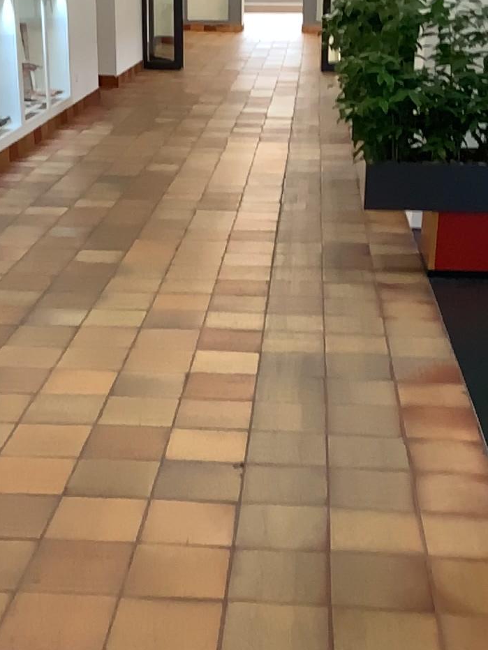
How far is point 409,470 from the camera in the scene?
3.41 meters

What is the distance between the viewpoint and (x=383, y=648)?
8.24ft

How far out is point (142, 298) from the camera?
4.97 meters

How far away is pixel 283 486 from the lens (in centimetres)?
327

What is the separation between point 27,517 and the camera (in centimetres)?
306

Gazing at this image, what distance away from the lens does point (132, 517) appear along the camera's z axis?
3.07 metres

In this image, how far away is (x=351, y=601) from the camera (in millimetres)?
2692

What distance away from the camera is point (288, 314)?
479 centimetres
